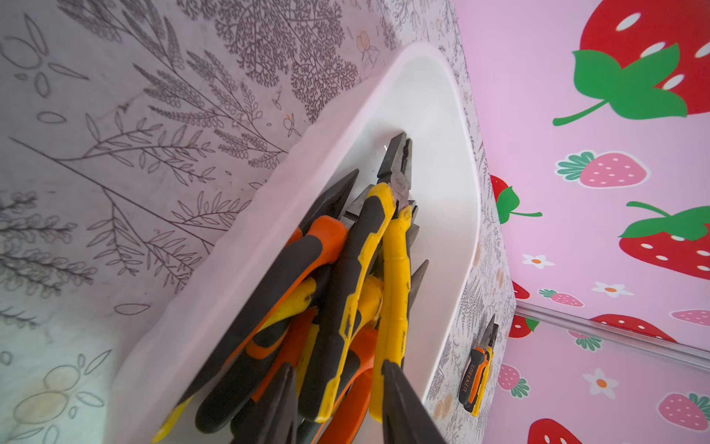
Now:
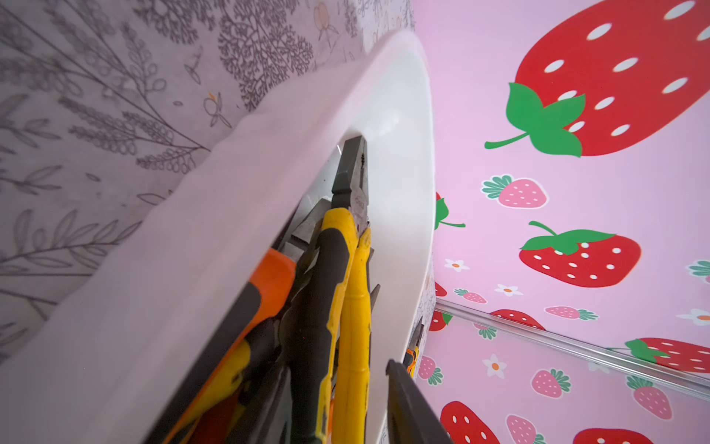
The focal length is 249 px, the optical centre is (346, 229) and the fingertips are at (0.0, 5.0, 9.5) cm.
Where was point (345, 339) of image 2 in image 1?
[387, 295]
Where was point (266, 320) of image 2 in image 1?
[326, 265]
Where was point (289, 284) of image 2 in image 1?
[342, 241]
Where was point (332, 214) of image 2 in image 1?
[374, 188]
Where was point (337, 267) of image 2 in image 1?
[372, 221]
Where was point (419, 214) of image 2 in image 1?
[464, 196]
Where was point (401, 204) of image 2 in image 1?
[445, 190]
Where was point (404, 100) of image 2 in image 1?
[433, 97]
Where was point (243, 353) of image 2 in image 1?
[311, 283]
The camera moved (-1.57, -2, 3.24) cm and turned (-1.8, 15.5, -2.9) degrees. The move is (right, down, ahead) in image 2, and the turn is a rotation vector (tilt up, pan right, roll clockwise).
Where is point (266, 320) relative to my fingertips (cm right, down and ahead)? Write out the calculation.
Match in image 1: (326, 265)
Lens distortion: small
With the camera's turn undone = (326, 265) rotated by (1.8, -15.5, 2.9) degrees = (253, 256)
Shift in y = 256 - 320 = -64 px
Pixels from centre = 256 - 229 = 27 px
Depth = (focal length * move down - pixels from centre * move ahead) / shift = (249 * (-2) - 27 * 3.24) / (-64) = (-498 - 87.48) / (-64) = -585.48 / (-64) = 9.1 cm
Right of the camera ~ -2.9 cm
Down from the camera ~ 3.1 cm
Offset = (right, down, depth) - fingertips = (-2.9, 3.1, 9.1) - (0.0, 5.0, 9.5) = (-2.9, -1.9, -0.4) cm
Would closing now pinch that exact spot? no
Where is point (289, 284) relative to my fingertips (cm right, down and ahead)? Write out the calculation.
Match in image 1: (342, 241)
Lens distortion: small
With the camera's turn undone = (342, 241) rotated by (1.8, -15.5, 2.9) degrees = (272, 231)
Shift in y = 231 - 284 = -53 px
Pixels from centre = 231 - 229 = 2 px
Depth = (focal length * move down - pixels from centre * move ahead) / shift = (249 * (-2) - 2 * 3.24) / (-53) = (-498 - 6.48) / (-53) = -504.48 / (-53) = 9.5 cm
Right of the camera ~ -2.2 cm
Down from the camera ~ 1.9 cm
Offset = (right, down, depth) - fingertips = (-2.2, 1.9, 9.5) - (0.0, 5.0, 9.5) = (-2.2, -3.1, 0.0) cm
Would closing now pinch that exact spot? no
